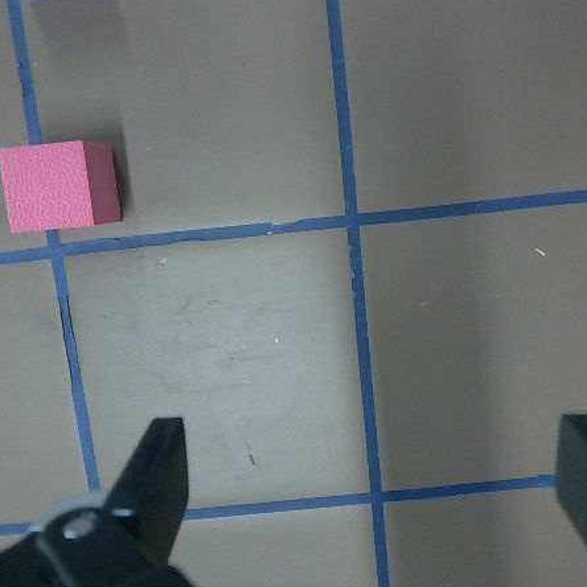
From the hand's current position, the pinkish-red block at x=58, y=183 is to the left.
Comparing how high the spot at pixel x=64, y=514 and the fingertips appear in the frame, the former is lower.
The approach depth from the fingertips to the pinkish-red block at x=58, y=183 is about 28 cm.
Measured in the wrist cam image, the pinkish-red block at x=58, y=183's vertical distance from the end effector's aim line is 5 cm up.
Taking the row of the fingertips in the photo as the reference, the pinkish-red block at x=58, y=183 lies above it.
